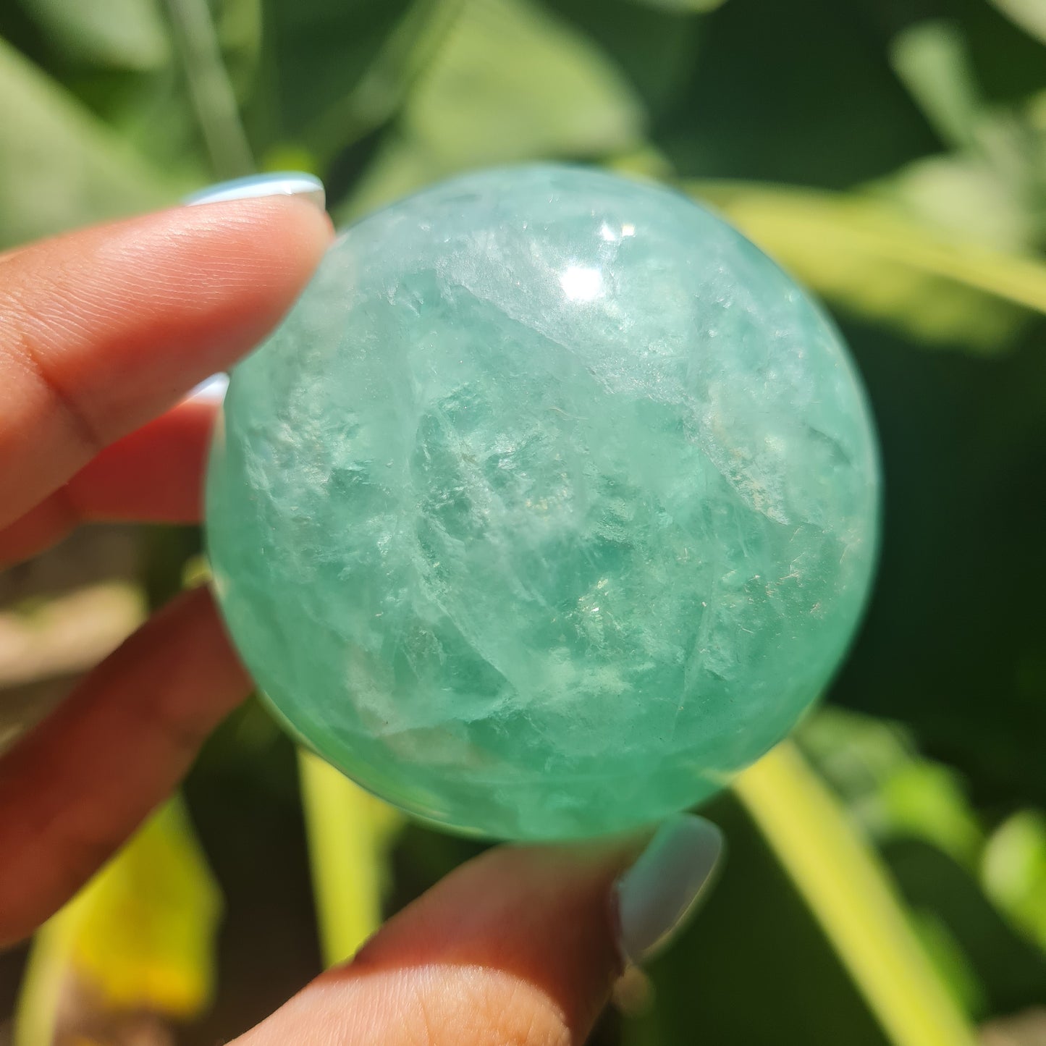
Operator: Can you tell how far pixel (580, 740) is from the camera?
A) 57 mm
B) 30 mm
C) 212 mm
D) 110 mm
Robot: D
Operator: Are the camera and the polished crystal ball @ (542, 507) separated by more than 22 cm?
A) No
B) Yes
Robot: A
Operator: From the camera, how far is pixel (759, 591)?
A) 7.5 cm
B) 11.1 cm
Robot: B
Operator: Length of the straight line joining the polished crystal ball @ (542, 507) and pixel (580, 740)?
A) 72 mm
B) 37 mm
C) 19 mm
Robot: C
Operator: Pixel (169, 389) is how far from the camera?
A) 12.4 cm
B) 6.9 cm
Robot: A
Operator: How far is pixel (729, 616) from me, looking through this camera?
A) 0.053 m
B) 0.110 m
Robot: B
